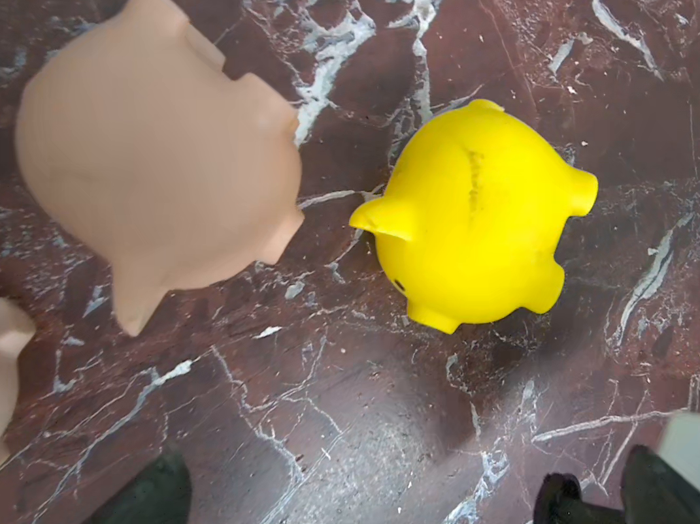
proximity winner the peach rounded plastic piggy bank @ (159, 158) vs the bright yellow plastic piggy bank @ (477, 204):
the peach rounded plastic piggy bank
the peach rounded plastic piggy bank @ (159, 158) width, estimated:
9.6 centimetres
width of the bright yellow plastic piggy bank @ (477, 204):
10.4 centimetres
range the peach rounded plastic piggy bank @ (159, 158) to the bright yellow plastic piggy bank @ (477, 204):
13.4 centimetres
